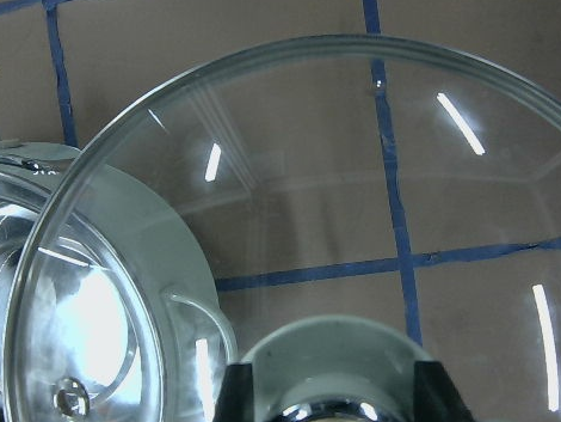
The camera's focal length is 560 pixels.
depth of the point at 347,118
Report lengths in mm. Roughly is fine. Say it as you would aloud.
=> Four hundred seven millimetres
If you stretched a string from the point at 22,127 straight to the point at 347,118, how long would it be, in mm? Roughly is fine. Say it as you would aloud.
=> Two hundred fifty-six millimetres
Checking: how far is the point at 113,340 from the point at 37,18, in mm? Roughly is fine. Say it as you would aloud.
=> Two hundred fifty-four millimetres
